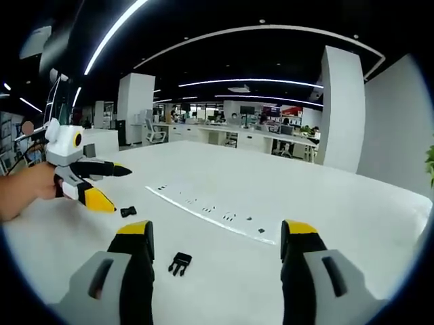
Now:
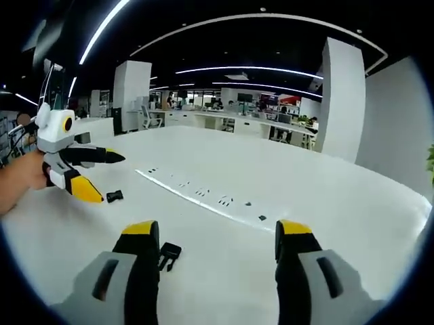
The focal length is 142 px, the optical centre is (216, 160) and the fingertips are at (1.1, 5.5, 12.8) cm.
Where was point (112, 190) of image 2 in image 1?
[126, 206]
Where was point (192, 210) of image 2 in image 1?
[200, 225]
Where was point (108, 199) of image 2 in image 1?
[122, 214]
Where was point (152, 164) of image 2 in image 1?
[160, 180]
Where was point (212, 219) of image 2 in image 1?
[218, 233]
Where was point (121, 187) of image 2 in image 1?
[133, 202]
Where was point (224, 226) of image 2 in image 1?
[229, 239]
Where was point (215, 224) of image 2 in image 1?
[220, 237]
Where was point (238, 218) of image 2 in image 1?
[241, 231]
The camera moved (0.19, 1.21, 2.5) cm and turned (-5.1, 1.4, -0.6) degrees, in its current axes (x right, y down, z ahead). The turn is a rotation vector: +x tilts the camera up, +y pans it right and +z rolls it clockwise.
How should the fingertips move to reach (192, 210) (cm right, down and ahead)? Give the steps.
In image 1: (200, 225)
Lens distortion: small
Without the rotation = (200, 225) rotated by (5.1, -1.4, 0.6) degrees = (197, 210)
Disparity in x = 197 − 192 = 5 px, too small to triangulate
Depth ≈ 18.5 cm
Right of the camera ≈ -3.2 cm
Down from the camera ≈ 6.9 cm
Offset = (right, down, depth) − fingertips = (-3.2, 6.9, 18.5) − (1.1, 5.5, 12.8) = (-4.3, 1.4, 5.7) cm
Is that point where the fingertips would close? no
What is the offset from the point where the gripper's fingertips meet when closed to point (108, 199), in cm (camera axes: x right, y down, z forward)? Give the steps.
In image 1: (122, 214)
Lens distortion: too large to triangulate
Depth ≈ 16.7 cm
Right of the camera ≈ -16.6 cm
Down from the camera ≈ 6.0 cm
Offset = (right, down, depth) − fingertips = (-16.6, 6.0, 16.7) − (1.1, 5.5, 12.8) = (-17.7, 0.5, 3.9) cm
Is that point where the fingertips would close? no
